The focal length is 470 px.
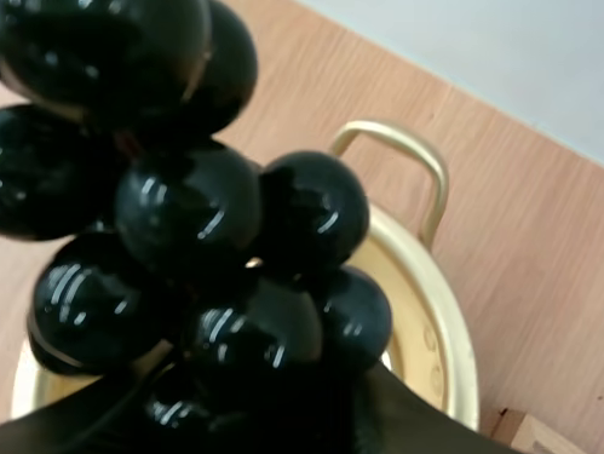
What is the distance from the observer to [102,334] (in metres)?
0.08

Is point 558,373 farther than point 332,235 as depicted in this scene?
Yes

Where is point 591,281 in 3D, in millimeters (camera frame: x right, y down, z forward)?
(153, 29, 241)

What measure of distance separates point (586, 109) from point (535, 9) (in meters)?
0.06

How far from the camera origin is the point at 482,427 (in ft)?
0.73

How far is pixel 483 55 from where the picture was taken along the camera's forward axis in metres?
0.25

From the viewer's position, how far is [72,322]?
3.11 inches

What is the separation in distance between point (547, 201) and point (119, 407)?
248 mm

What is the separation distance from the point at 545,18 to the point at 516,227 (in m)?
0.11

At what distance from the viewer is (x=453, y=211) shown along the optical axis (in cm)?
25.8

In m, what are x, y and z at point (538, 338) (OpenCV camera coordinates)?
(0.120, 0.057, 0.234)

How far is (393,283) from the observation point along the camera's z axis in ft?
0.58

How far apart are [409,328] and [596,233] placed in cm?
14.7

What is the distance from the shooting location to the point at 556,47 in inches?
8.62

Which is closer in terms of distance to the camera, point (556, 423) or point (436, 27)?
point (556, 423)

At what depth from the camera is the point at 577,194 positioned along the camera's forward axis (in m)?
0.26

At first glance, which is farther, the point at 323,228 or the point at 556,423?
the point at 556,423
